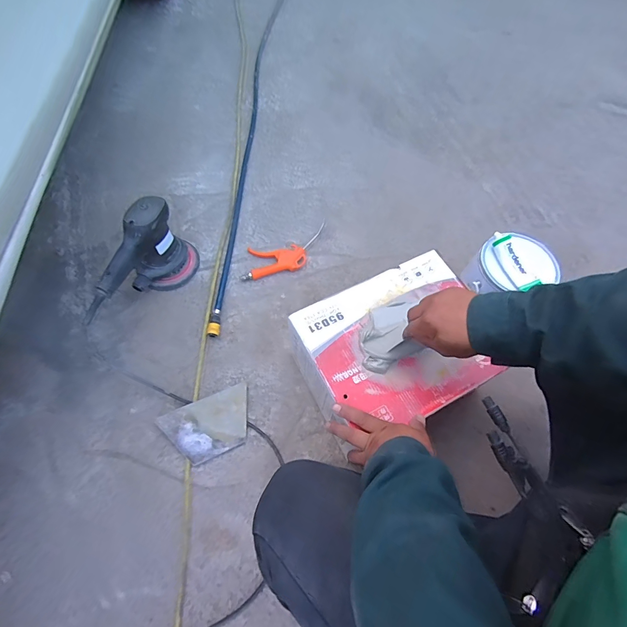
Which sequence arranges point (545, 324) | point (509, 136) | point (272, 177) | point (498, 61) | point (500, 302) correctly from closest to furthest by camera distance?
point (545, 324)
point (500, 302)
point (272, 177)
point (509, 136)
point (498, 61)

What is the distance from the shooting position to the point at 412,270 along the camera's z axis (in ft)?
2.186

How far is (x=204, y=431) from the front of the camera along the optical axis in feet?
2.238

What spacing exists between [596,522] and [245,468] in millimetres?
521

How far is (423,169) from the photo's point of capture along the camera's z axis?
1.043 meters

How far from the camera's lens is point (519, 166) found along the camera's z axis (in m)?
1.067

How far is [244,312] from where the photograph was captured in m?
0.812

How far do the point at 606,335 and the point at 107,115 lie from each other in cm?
128.9

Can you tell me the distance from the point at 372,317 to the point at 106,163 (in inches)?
34.49

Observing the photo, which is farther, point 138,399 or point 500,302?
point 138,399

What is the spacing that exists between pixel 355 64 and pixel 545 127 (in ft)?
2.179

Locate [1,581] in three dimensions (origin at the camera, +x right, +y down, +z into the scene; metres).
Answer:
(-0.500, 0.428, 0.576)

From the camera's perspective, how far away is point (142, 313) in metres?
0.782

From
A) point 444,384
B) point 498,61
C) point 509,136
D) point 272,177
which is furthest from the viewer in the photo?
point 498,61

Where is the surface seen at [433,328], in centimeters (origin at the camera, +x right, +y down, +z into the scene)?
(15.3, 1.9, 46.2)

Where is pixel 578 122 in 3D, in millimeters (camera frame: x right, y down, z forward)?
(843, -606, 1146)

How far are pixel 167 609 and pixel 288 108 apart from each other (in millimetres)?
1250

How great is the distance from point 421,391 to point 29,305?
821 millimetres

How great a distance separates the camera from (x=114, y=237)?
0.893m

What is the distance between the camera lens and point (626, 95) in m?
1.220

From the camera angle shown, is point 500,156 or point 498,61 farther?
point 498,61

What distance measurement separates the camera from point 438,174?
3.394 feet

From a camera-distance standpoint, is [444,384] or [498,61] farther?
[498,61]
